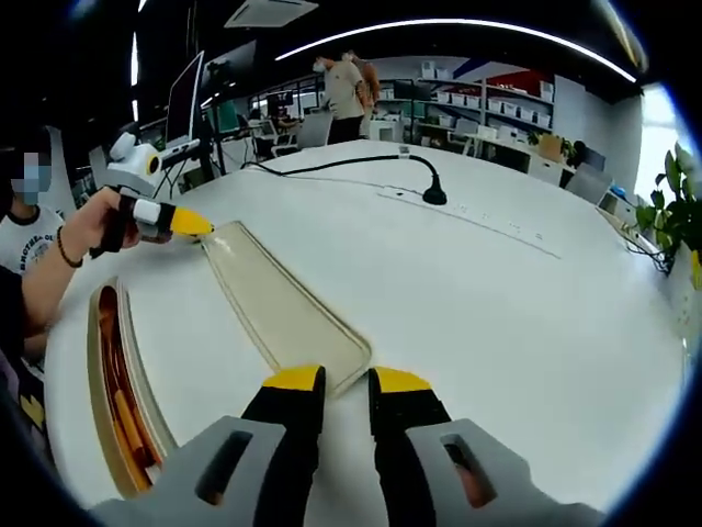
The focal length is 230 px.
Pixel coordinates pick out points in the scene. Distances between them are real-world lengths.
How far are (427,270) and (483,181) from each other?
1.264 feet

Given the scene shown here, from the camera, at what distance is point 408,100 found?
2.884 m

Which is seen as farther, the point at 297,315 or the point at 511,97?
the point at 511,97

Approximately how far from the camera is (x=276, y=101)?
364.1 cm

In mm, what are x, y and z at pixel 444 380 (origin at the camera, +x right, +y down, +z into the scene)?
(56, 68, 113)

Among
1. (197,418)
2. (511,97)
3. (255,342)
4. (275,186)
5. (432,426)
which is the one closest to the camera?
(432,426)

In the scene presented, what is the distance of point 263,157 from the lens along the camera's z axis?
6.612ft

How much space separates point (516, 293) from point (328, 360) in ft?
0.543

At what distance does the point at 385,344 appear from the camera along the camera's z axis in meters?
0.137

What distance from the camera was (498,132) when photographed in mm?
1967

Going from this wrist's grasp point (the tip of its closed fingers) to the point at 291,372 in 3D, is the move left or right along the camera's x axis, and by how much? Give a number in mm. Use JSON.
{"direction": "left", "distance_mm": 38}

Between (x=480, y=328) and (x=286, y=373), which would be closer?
(x=286, y=373)

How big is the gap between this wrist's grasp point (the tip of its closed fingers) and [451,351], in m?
0.054

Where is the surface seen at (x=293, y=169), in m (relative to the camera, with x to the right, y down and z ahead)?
(-0.130, -0.221, 0.504)

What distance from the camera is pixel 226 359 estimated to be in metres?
0.126

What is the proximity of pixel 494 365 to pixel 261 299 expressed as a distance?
17.4 cm

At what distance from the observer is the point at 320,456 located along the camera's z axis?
0.271 feet

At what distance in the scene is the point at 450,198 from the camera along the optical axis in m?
0.337

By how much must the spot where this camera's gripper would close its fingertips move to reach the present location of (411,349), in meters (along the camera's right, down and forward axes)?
(0.028, -0.002, 0.005)

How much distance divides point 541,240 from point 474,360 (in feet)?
0.767

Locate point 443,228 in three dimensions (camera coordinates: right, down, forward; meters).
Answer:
(0.112, -0.041, 0.254)

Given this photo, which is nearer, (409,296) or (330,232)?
(409,296)

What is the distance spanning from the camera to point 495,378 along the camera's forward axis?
10.8cm

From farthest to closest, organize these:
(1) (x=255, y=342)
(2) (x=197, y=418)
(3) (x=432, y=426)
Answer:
(1) (x=255, y=342), (2) (x=197, y=418), (3) (x=432, y=426)

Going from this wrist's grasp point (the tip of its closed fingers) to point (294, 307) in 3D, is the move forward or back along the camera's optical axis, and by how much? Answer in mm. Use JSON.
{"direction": "forward", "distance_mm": 37}

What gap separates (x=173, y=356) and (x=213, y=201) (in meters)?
0.334

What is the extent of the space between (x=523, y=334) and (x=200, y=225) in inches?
12.32
